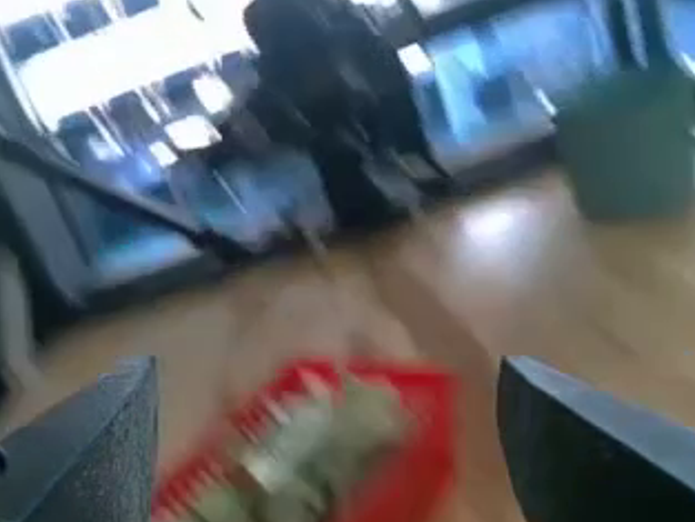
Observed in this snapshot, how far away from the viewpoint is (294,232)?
791mm

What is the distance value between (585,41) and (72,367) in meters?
2.61

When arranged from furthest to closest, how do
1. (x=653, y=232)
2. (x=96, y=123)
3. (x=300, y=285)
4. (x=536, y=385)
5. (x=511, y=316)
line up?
(x=96, y=123) → (x=300, y=285) → (x=653, y=232) → (x=511, y=316) → (x=536, y=385)

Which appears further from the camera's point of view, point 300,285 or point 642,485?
point 300,285

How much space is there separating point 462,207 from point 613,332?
29.2cm

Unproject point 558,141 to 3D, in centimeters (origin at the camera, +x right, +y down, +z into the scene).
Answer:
(16.7, -9.6, 60.4)

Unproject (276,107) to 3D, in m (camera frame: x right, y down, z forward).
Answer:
(-0.057, -0.121, 0.569)

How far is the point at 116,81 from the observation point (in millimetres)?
3076

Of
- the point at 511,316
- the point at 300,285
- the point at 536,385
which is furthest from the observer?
the point at 300,285

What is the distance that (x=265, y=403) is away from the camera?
15.86 inches

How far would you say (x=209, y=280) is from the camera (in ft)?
2.51

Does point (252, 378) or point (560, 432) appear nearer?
point (560, 432)

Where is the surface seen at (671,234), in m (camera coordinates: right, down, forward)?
(0.232, -0.019, 0.550)

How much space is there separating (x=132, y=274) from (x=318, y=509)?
21.01 inches

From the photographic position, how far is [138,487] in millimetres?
90

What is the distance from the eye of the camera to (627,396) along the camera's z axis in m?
0.40

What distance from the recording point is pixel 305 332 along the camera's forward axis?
585mm

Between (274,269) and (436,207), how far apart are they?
0.580ft

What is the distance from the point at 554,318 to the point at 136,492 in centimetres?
43.3

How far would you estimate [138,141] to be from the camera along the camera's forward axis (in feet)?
10.46

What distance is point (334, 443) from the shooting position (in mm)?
346

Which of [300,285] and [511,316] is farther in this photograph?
[300,285]

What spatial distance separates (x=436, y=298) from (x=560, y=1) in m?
0.89
